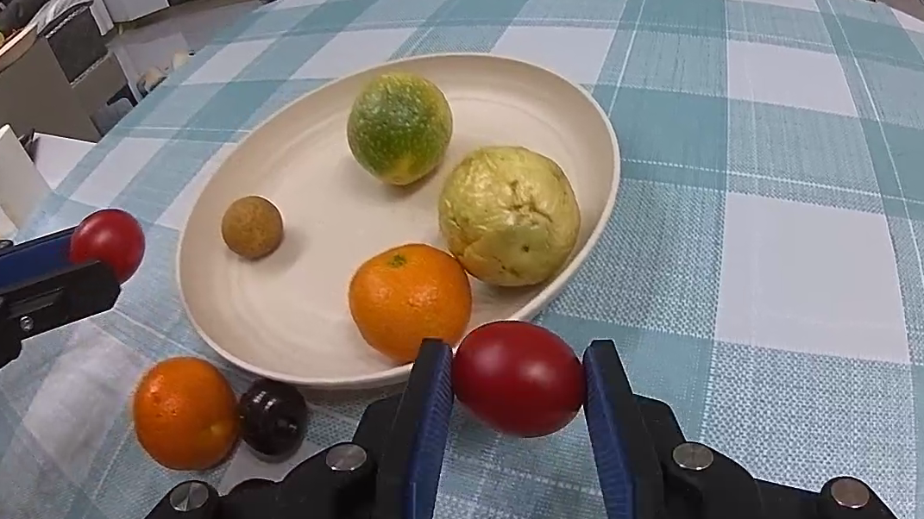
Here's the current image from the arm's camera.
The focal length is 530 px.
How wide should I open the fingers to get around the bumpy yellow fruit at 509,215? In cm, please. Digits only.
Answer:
4.6
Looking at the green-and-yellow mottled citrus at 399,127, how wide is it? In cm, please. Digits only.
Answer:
4.6
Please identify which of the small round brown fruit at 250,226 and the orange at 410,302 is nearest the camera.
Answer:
orange
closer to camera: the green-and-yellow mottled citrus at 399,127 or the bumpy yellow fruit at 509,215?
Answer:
bumpy yellow fruit
